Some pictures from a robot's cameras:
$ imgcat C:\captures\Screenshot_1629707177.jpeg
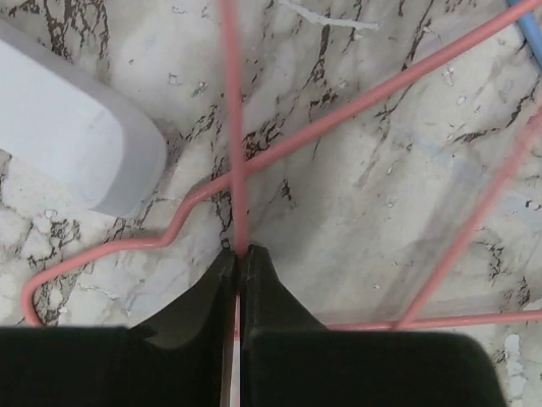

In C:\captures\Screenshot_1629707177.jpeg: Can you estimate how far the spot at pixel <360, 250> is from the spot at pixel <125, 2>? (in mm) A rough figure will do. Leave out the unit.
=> 115
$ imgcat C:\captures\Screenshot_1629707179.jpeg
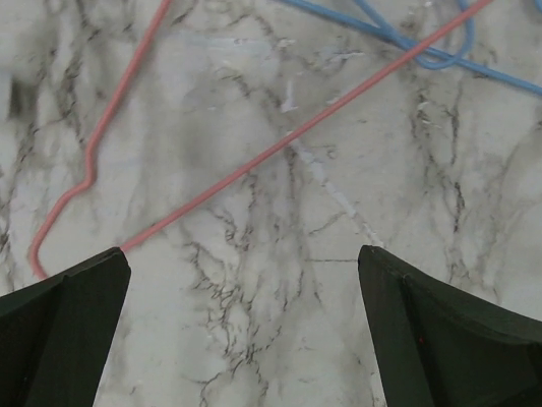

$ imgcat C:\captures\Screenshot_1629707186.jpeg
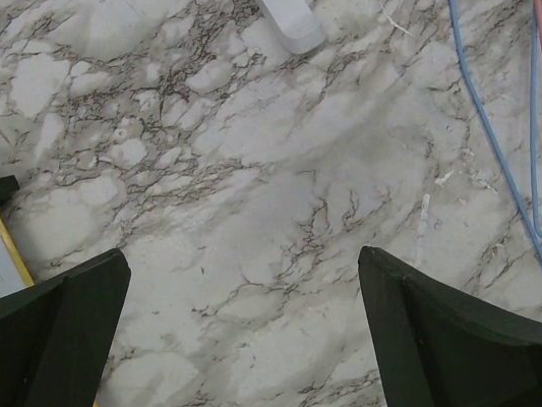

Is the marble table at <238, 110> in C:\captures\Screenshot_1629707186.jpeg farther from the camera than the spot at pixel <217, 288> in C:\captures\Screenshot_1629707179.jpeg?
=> yes
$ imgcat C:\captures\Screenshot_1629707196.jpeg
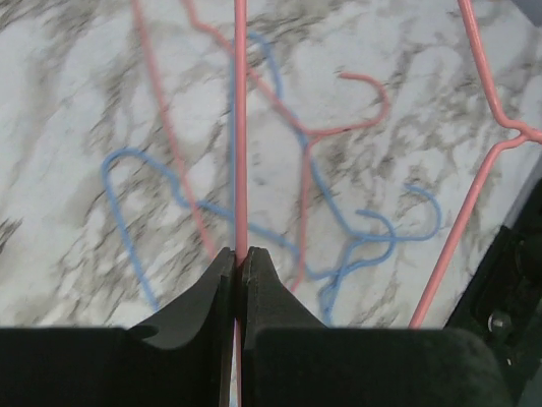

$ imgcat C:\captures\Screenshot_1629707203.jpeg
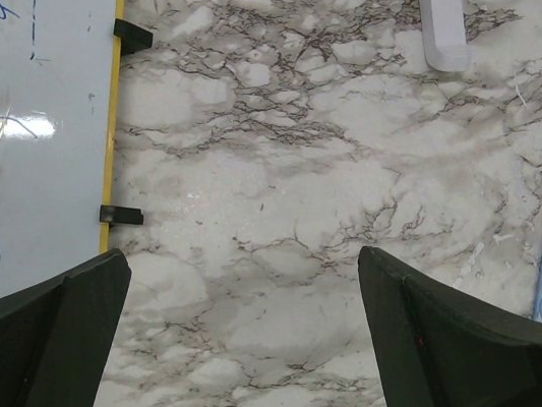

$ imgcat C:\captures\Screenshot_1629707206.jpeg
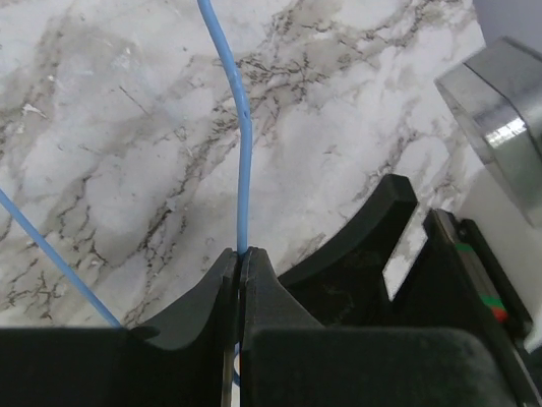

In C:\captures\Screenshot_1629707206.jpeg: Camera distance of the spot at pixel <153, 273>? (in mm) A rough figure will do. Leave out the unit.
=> 244
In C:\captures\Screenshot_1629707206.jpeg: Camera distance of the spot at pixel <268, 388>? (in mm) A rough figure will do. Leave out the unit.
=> 30
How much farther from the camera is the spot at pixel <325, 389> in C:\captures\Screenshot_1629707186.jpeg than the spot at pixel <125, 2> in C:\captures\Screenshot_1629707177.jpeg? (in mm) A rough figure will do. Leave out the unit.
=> 233
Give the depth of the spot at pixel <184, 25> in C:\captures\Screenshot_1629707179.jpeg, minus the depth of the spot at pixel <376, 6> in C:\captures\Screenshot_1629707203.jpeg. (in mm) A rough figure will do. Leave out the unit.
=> -142
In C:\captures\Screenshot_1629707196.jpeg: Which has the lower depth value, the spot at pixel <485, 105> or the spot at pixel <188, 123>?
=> spot at pixel <188, 123>
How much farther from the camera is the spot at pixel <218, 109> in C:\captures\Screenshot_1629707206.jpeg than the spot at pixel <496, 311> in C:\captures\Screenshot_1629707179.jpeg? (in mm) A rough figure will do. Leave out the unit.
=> 174
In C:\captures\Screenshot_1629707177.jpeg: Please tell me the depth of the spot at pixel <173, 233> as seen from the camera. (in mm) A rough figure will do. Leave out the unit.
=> 148
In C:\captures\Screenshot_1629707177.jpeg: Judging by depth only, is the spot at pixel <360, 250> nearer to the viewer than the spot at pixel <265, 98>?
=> no
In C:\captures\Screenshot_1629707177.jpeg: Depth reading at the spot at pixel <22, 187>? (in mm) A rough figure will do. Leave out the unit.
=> 142
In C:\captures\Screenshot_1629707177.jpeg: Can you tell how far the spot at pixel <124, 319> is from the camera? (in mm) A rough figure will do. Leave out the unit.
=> 163
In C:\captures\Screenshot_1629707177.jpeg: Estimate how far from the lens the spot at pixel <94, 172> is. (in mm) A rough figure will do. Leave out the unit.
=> 112
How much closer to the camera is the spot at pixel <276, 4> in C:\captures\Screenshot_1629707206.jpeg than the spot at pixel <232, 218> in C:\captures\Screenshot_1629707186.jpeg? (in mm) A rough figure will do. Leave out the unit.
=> 63
